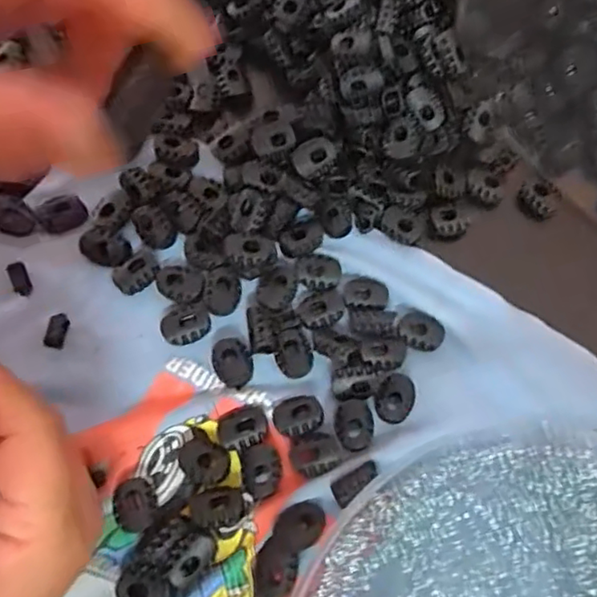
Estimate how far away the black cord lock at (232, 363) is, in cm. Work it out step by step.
Endpoints: (233, 337), (233, 388)
True size ≈ 2.3 cm
Size in pixels = 388 - 337 = 51 px
Focal length ≈ 590 px
Distance = focal length × true size / size in pixels = 590 × 2.3 / 51 = 26.6 cm
